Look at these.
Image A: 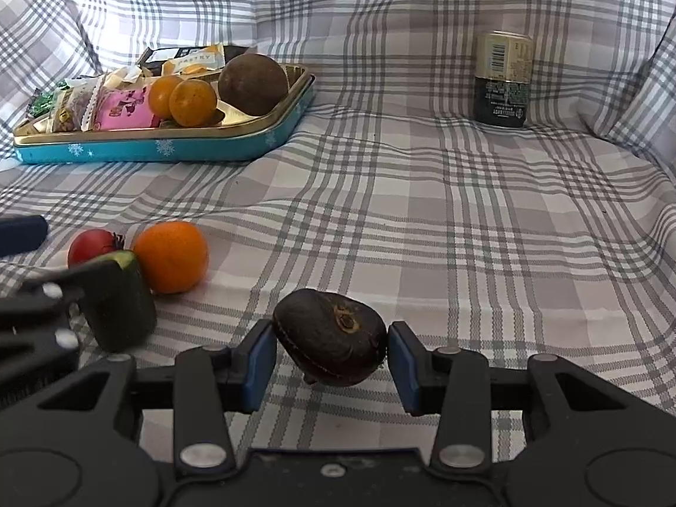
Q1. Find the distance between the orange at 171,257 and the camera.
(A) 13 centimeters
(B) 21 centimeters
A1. (B)

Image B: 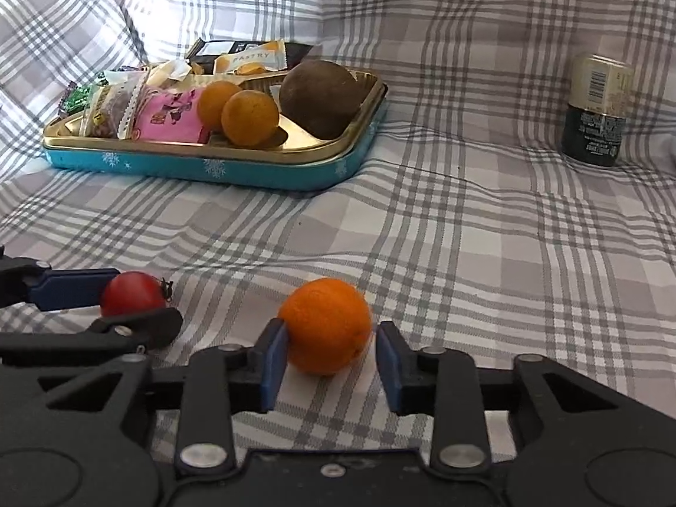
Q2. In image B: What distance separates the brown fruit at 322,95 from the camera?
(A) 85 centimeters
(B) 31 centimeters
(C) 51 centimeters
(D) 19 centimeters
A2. (B)

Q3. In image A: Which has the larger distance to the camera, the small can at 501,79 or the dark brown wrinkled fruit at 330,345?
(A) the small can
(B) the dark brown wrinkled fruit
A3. (A)

